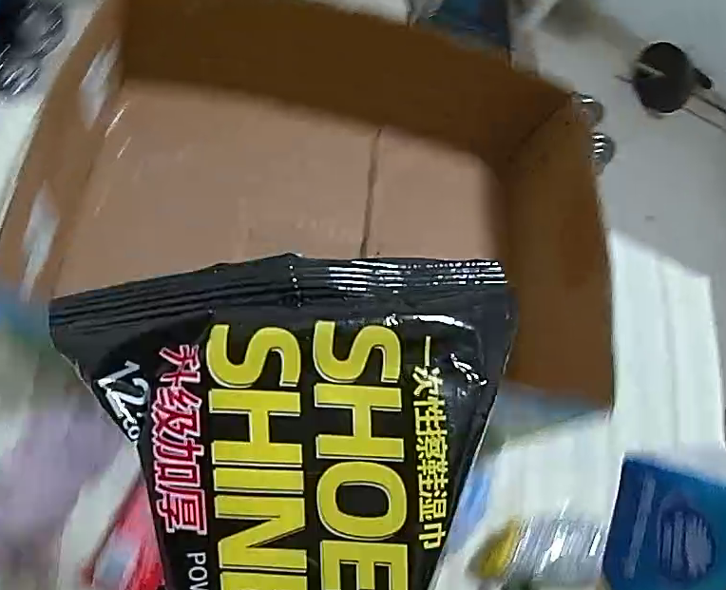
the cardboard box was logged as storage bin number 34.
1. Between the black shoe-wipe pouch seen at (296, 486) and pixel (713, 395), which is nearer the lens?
black shoe-wipe pouch seen at (296, 486)
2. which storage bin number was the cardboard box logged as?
bin number 34
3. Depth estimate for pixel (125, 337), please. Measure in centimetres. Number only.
9.1
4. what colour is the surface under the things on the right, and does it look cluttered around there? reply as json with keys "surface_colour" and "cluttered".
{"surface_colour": "white", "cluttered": true}
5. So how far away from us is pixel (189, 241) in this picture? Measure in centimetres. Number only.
37.8
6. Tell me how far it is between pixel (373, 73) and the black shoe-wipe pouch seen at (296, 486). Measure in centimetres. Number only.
38.0
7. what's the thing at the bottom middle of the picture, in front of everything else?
it's a black packet with big yellow lettering and some chinese text.
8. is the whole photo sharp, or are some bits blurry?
some bits are blurry, especially the stuff around the edges.
